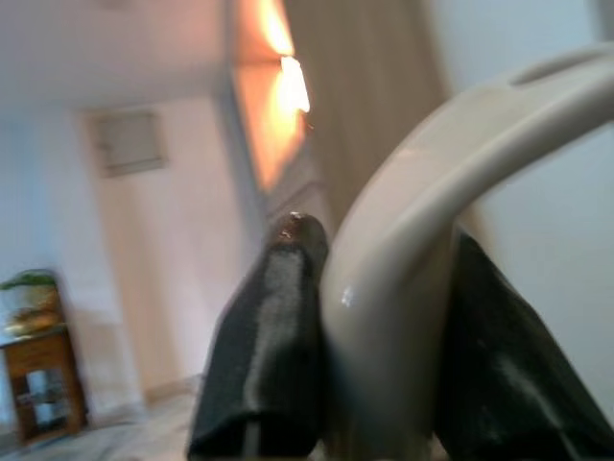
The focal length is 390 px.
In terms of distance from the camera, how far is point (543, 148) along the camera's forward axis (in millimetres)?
63

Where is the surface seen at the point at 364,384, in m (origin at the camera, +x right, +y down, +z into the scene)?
(0.009, 0.025, 0.059)

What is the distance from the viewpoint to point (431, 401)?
0.063m

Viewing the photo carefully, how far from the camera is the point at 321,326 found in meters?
0.061

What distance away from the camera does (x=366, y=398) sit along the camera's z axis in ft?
0.198

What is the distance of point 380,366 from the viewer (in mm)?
58

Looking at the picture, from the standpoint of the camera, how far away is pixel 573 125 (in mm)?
60

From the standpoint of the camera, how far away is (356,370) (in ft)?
0.194

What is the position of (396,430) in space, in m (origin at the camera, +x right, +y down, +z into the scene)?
(0.015, 0.034, 0.063)

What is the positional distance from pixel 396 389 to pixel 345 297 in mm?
17

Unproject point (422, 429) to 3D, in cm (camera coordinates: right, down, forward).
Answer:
(1.9, 3.4, 6.4)

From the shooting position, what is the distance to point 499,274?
0.068m

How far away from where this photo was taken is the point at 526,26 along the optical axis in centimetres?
83.2
